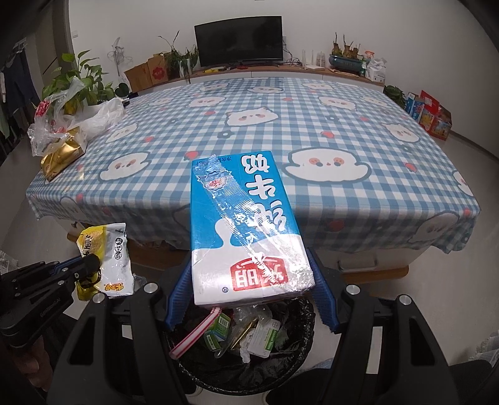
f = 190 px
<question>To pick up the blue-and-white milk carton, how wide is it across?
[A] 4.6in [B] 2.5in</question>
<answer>B</answer>
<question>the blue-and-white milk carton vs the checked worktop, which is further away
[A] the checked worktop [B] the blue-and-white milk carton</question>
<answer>A</answer>
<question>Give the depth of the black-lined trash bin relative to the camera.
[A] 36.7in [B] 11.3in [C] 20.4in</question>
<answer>B</answer>
